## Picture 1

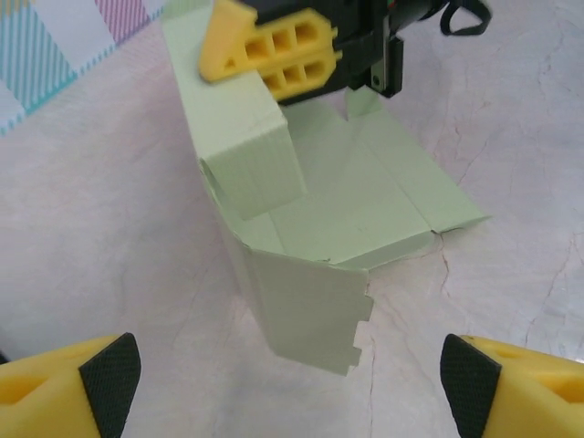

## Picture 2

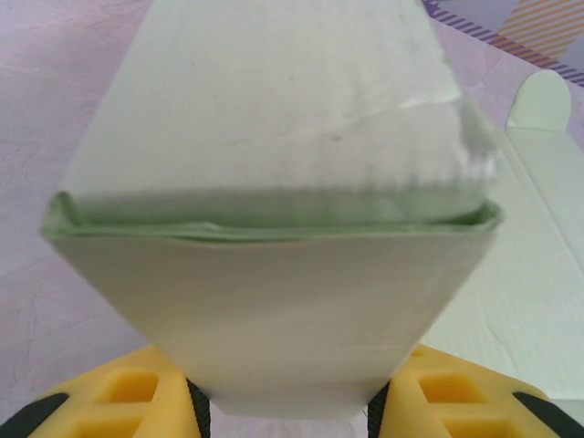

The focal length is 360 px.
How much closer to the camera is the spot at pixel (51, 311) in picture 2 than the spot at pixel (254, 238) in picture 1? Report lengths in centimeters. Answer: 8.7 cm
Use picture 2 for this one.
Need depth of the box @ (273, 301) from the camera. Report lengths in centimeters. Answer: 5.5 cm
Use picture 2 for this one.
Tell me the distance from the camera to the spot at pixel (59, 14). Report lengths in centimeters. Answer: 28.9 cm
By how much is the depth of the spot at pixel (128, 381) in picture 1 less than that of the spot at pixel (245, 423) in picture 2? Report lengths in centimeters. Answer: 7.7 cm
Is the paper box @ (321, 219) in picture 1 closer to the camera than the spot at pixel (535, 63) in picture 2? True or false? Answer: true
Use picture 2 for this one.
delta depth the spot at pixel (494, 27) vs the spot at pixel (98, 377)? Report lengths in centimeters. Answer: 41.1 cm
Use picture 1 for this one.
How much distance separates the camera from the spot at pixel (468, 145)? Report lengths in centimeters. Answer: 30.1 cm
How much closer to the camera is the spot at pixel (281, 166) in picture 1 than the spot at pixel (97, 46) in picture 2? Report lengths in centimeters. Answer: 12.7 cm
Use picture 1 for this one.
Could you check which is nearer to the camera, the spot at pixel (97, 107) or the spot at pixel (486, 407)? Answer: the spot at pixel (486, 407)
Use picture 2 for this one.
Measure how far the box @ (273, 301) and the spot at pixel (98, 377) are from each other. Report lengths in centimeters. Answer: 4.2 cm
